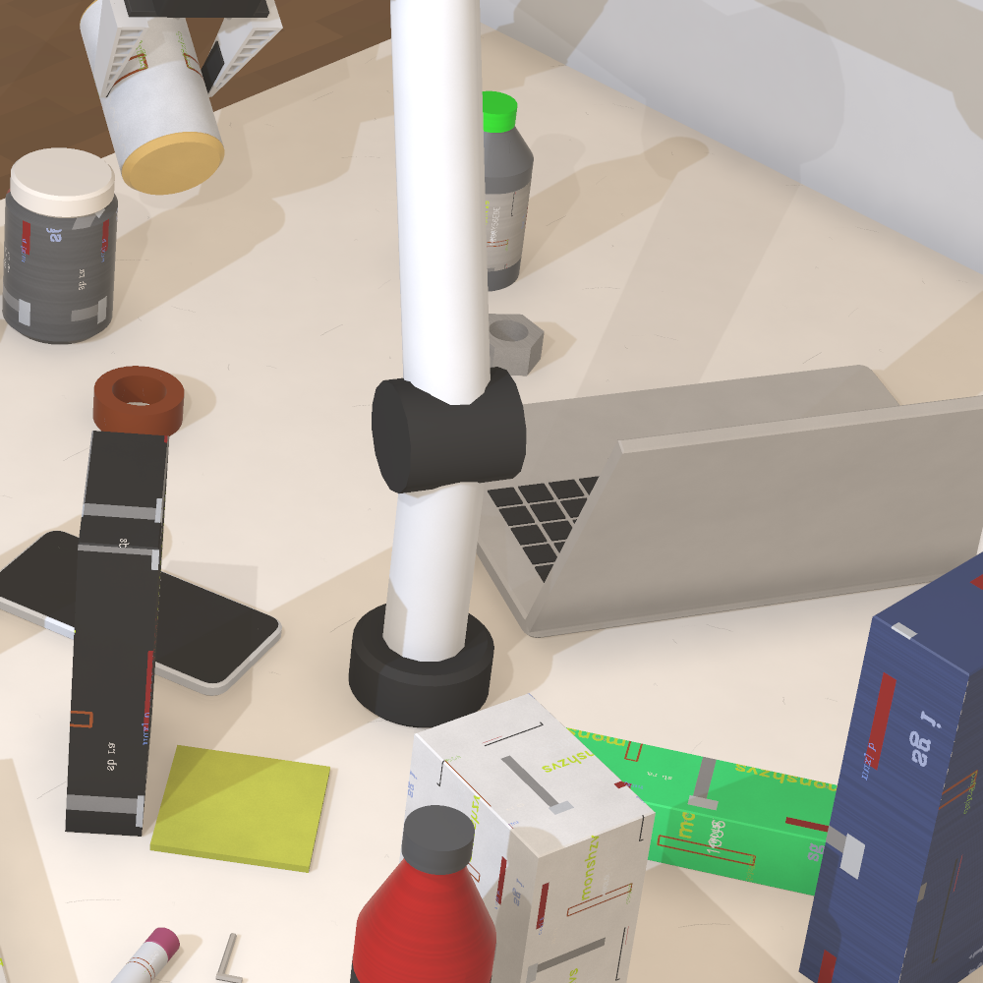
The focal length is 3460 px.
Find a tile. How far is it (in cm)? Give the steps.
Pixel: (241, 809)
Edges: (164, 797), (318, 819)
Apparent size = √((318 - 164)² + (819 - 797)²) = 156 px
Real size ≈ 7.9 cm
Distance = focal length · real size / apparent size = 3460 · 7.9 / 156 = 175.2 cm
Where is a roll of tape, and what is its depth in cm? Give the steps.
Pixel: (141, 390)
Edges: (93, 396), (183, 403)
Apparent size = √((183 - 93)² + (403 - 396)²) = 90 px
Real size ≈ 5.2 cm
Distance = focal length · real size / apparent size = 3460 · 5.2 / 90 = 199.9 cm
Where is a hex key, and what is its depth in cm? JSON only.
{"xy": [225, 960], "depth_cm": 165.6}
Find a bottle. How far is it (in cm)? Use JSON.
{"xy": [428, 910], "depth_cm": 146.2}
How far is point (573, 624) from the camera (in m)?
1.90
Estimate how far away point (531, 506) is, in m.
1.98
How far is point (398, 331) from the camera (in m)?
2.14
